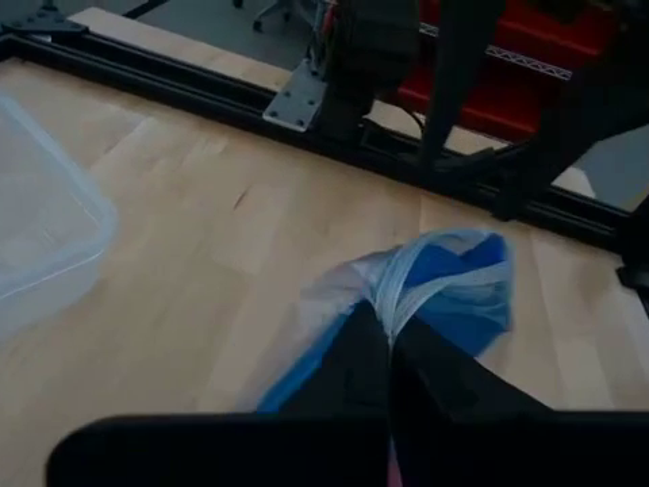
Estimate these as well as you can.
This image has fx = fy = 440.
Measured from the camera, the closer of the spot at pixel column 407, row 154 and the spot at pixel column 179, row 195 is the spot at pixel column 179, row 195.
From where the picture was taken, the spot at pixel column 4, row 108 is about 31.4 centimeters away.
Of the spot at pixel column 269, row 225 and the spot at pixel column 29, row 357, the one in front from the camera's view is the spot at pixel column 29, row 357.
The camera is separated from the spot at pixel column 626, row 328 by 40.1 centimeters.
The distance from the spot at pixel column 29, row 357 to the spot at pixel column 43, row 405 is 3.4 centimeters.
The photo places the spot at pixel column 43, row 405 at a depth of 26.0 centimeters.
